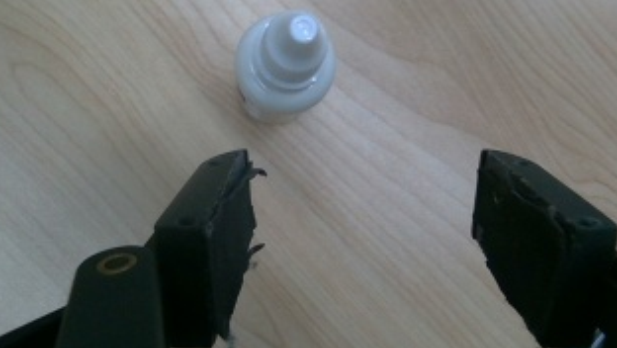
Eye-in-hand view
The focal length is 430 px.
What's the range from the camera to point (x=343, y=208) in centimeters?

Around 18.3cm

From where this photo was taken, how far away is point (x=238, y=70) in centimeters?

Around 12.9cm

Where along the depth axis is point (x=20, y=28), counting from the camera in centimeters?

Around 16.2cm

